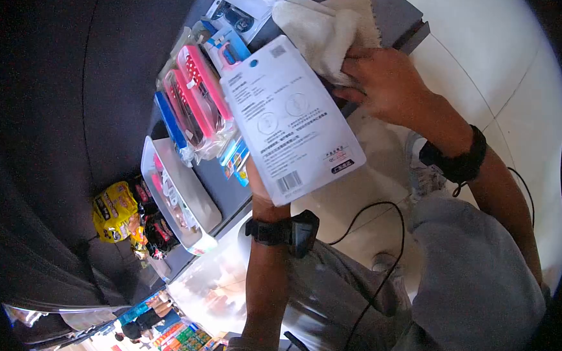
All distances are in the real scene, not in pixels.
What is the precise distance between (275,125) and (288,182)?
0.06 metres

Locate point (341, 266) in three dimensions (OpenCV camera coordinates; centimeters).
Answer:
(13.1, 19.7, 38.2)

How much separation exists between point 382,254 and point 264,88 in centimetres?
53.8

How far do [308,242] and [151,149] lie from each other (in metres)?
0.48

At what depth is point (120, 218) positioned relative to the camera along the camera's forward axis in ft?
1.52

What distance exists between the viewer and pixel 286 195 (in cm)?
18.3

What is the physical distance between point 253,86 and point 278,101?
0.04 meters

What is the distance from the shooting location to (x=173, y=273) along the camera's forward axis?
1180mm

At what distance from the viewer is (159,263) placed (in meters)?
1.09

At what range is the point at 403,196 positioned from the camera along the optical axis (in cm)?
41.0

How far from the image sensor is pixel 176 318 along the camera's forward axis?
2.97 m

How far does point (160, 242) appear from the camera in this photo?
52.7cm

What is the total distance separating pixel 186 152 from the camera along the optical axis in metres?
0.34

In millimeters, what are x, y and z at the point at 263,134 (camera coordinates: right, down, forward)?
(-17, -40, 191)

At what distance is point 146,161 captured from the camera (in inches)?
20.40

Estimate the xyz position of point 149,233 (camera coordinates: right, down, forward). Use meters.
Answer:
(-0.420, 0.188, 0.517)
